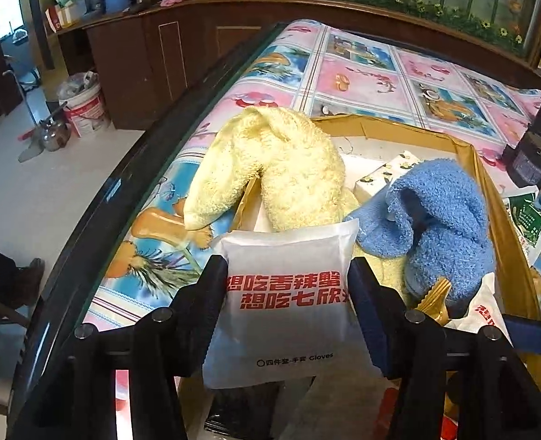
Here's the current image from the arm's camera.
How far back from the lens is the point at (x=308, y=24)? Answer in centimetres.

Around 46 centimetres.

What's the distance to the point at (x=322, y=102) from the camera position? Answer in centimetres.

Somewhere near 30 centimetres.

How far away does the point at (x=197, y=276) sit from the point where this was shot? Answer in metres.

0.17 metres from the camera.

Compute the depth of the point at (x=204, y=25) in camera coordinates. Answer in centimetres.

It's roughly 106 centimetres from the lens.

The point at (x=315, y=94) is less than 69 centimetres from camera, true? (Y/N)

Y.

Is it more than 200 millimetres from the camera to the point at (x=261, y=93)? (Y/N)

Y.

